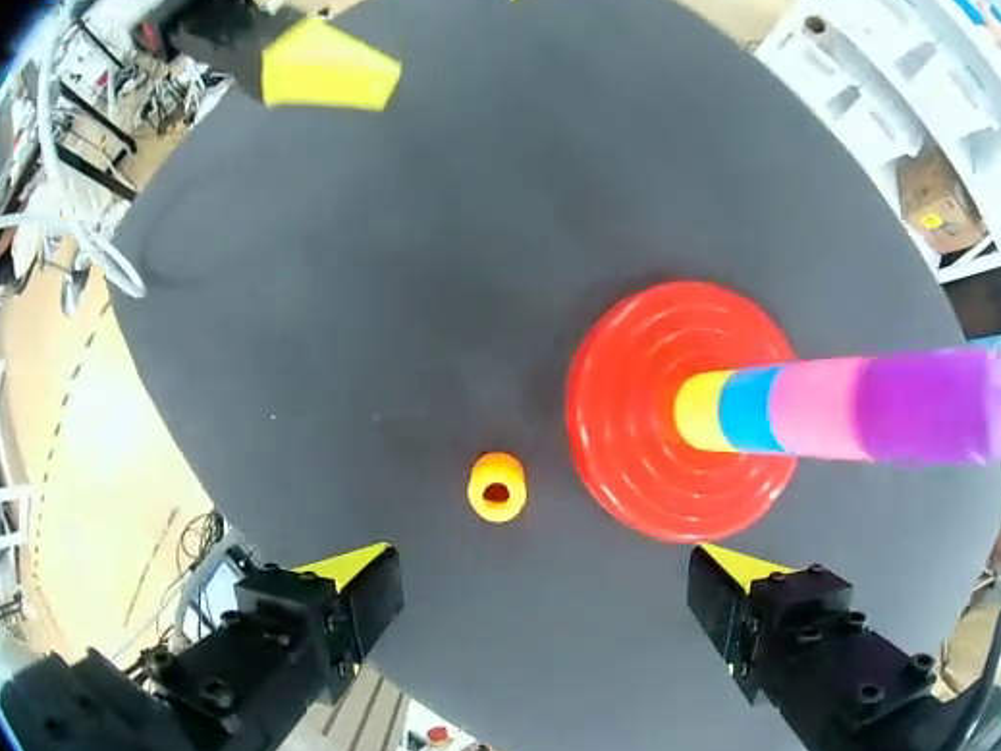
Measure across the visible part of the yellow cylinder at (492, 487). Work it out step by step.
True size ~ 2.8 cm
Opposite edges: (467, 487), (525, 487)
Size in pixels = 525 - 467 = 58 px
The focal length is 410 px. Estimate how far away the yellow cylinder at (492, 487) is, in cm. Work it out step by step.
Distance from the camera = focal length * true size / size in pixels = 410 * 2.8 / 58 = 19.8 cm
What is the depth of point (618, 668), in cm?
25.5
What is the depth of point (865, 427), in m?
0.104
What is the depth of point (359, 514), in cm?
23.4
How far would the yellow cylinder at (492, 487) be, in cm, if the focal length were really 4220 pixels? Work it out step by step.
Distance from the camera = focal length * true size / size in pixels = 4220 * 2.8 / 58 = 203.7 cm
